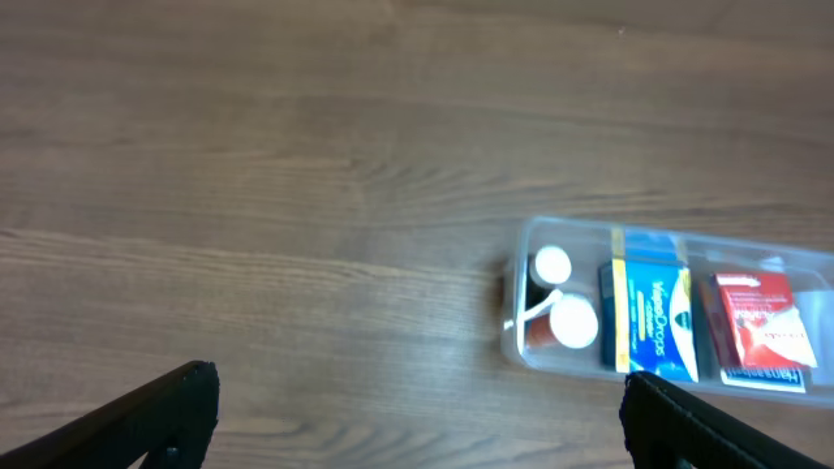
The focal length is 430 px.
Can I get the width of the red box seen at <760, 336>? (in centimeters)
Maybe 7.9 centimeters.

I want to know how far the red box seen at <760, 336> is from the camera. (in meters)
Around 0.379 meters.

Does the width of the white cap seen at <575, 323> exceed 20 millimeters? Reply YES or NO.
YES

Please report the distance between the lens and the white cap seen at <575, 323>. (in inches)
Somewhere near 12.1 inches.

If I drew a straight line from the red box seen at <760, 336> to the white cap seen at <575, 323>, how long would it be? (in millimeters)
The distance is about 210 millimeters.

